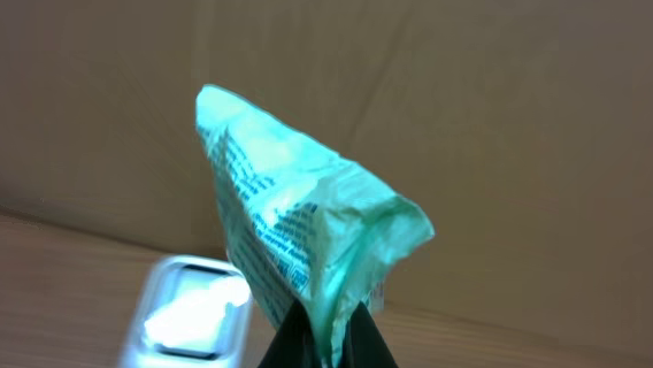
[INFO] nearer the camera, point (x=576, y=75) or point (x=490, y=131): point (x=576, y=75)
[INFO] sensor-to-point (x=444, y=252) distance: 18 inches
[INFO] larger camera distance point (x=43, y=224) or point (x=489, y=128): point (x=43, y=224)
